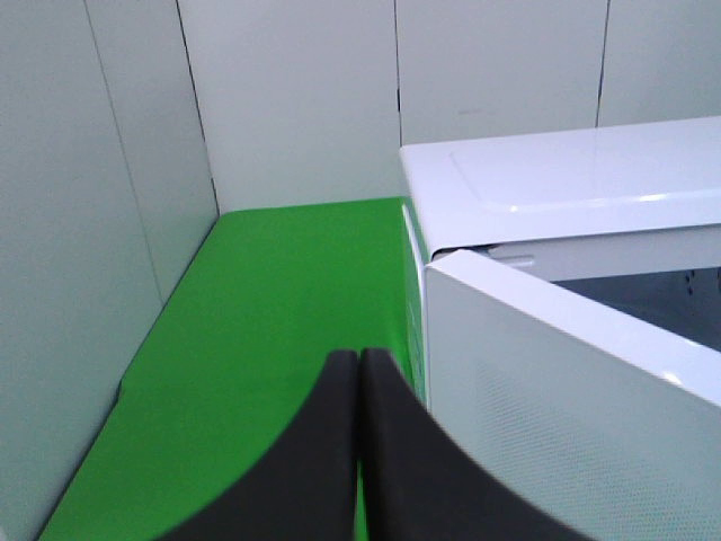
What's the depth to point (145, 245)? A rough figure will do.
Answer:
about 76 cm
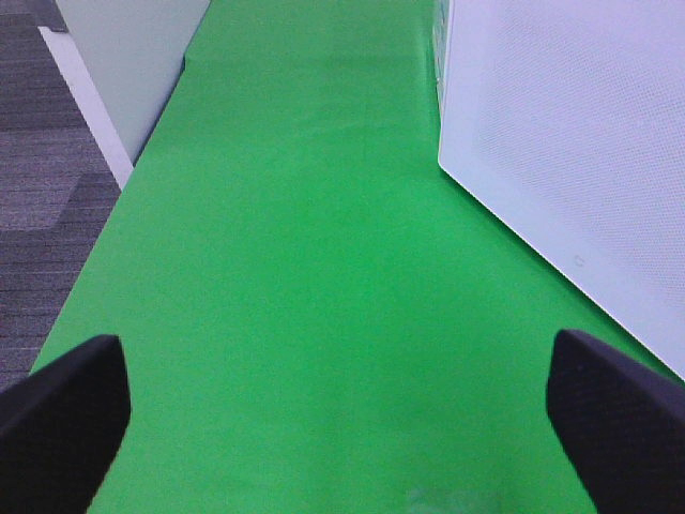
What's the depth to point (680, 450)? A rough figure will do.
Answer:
about 8 cm
